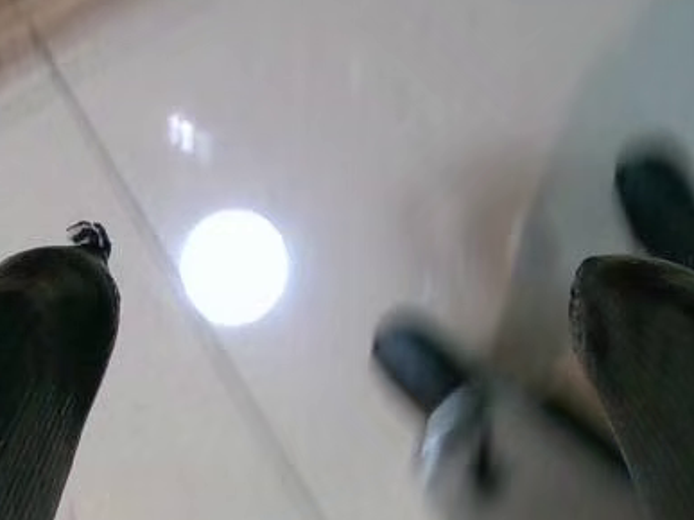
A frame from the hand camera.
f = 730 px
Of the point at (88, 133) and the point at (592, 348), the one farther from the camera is the point at (88, 133).
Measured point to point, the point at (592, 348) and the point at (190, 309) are 59.8 centimetres apart.
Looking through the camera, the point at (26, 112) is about 64.8 centimetres away.
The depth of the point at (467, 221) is 66.7 centimetres.
